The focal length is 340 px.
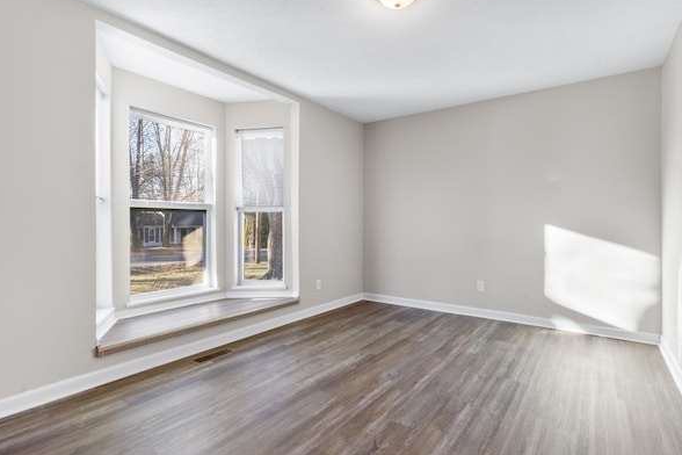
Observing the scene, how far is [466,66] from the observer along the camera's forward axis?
308 cm

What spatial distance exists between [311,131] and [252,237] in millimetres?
1460

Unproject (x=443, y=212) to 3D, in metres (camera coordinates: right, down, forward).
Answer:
(1.31, -0.18, 4.29)

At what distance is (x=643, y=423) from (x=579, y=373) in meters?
0.65

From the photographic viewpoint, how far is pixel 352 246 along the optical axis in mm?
4777

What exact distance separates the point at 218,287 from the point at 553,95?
4250mm

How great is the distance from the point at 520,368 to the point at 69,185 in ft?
11.4

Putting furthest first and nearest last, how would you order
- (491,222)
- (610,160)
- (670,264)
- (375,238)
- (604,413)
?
(375,238)
(491,222)
(610,160)
(670,264)
(604,413)

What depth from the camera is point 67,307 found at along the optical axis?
223cm

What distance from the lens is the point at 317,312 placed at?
415cm

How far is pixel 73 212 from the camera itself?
7.43 ft

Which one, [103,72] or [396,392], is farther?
[103,72]

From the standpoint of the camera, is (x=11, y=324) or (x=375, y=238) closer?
(x=11, y=324)

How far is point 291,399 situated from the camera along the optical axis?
7.12ft

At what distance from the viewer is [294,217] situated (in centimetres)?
399

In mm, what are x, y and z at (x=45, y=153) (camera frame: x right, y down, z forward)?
(-1814, -452, 2142)

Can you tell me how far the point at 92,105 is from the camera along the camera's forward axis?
236cm

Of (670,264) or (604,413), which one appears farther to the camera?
(670,264)

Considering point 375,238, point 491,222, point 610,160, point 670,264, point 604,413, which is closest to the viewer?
point 604,413

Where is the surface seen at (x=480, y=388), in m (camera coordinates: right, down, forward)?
(0.96, 1.10, 2.30)

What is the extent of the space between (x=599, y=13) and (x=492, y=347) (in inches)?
105

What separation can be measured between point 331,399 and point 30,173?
2.29 metres

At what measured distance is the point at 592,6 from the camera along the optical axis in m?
2.20
